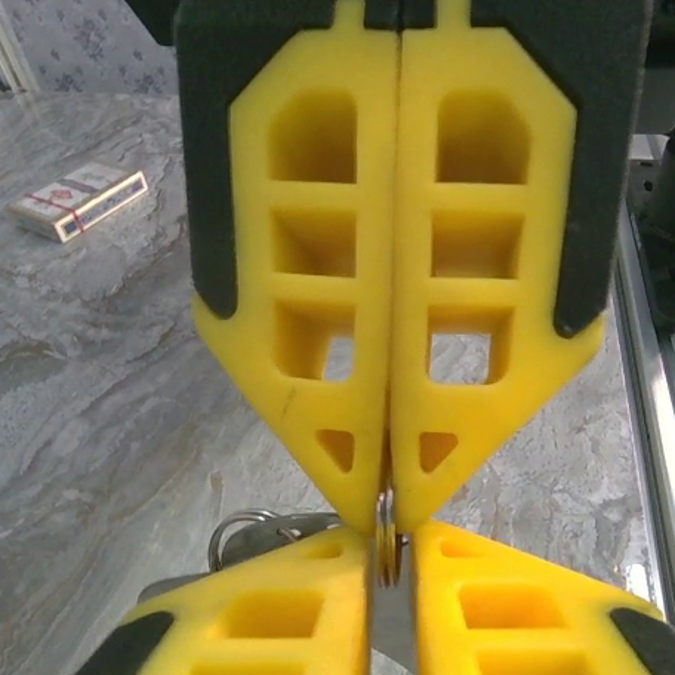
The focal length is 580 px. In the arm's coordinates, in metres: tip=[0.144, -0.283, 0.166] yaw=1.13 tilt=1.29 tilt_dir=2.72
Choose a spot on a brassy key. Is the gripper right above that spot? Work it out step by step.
Brassy key: pixel (384, 549)
Spot straight below the gripper: (388, 554)
Gap right in the picture ≈ 0.000 m
Gap up in the picture ≈ -0.005 m
Picture right, in the arm's axes = (cos(yaw), sin(yaw)) = (cos(1.13), sin(1.13)) = (0.427, 0.904)
Picture up, in the arm's axes = (-sin(yaw), cos(yaw)) = (-0.904, 0.427)
Move = gap right * picture right + gap up * picture up = 0.000 * (0.427, 0.904) + (-0.005) * (-0.904, 0.427) = (0.005, -0.002) m
Goal = tip + move = (0.144, -0.283) + (0.005, -0.002) = (0.149, -0.285) m
Length of the move = sqrt(0.005^2 + (-0.002)^2) = 0.005 m
Lined up (within 0.02 m)? 0.005 < 0.02, so yes
